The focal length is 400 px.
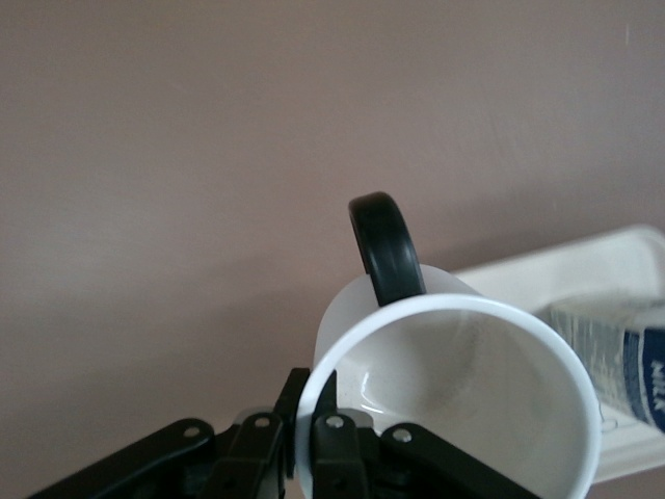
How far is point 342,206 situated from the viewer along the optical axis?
0.349 meters

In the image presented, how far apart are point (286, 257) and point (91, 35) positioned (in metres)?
0.241

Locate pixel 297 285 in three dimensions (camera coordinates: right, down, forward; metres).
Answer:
(-0.033, 0.027, 0.352)

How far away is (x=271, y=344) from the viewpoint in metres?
0.354

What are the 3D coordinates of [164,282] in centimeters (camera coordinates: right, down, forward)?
(-14.7, 2.4, 34.4)

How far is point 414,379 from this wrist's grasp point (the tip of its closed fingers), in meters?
0.066

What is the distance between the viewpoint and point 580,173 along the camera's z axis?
1.181ft

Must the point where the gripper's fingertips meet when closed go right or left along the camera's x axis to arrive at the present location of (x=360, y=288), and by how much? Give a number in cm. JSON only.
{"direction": "right", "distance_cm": 2.1}

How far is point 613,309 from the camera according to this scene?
0.312m

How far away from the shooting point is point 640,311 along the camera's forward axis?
0.938ft

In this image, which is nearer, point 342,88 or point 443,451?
point 443,451

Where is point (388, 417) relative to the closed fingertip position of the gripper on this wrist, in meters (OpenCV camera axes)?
(0.038, 0.023, 0.045)

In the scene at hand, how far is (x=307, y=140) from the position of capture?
0.343m

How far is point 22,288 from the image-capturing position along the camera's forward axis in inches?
13.28

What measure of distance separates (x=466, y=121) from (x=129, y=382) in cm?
37.1

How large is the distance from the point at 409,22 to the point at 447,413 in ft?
1.021

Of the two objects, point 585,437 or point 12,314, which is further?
point 12,314

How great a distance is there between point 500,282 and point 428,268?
8.77 inches

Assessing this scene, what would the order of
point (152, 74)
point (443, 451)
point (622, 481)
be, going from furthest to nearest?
point (622, 481)
point (152, 74)
point (443, 451)

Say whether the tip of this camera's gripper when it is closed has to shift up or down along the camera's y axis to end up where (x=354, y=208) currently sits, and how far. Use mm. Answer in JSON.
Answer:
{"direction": "up", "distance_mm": 78}

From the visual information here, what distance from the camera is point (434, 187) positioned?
0.353 meters

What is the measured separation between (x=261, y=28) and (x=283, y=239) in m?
0.177

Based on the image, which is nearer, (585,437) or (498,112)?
(585,437)

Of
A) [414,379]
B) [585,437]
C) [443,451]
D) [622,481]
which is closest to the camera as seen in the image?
[443,451]

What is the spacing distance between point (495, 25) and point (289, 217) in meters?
0.244

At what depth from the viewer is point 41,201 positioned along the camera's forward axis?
0.333m

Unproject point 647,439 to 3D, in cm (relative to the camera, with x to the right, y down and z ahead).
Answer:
(29.7, 17.6, 38.1)
